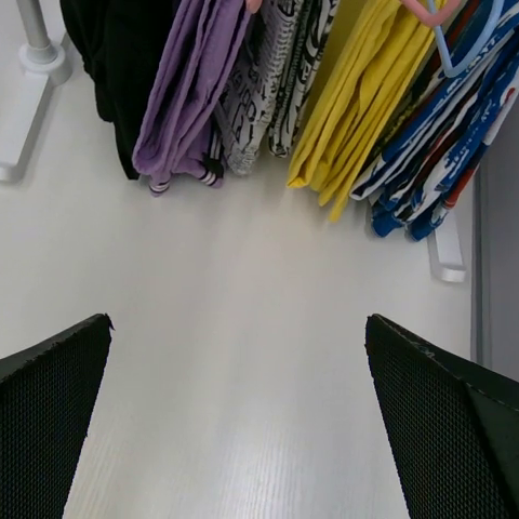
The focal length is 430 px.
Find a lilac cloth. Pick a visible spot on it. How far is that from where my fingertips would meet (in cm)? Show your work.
Where the fingertips would meet: at (234, 320), depth: about 14.9 cm
Lilac cloth: at (208, 29), depth: about 29.8 cm
Forward = object depth - fingertip depth = 29.8 - 14.9 = 14.9 cm
Right of the fingertips: about -2.3 cm
Down from the fingertips: about -18.6 cm
Total distance = sqrt(forward^2 + right^2 + down^2) = sqrt(14.9^2 + (-2.3)^2 + (-18.6)^2) = 23.9 cm
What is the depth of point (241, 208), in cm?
50.7
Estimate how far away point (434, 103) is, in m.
0.350
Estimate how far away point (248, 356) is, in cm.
43.7
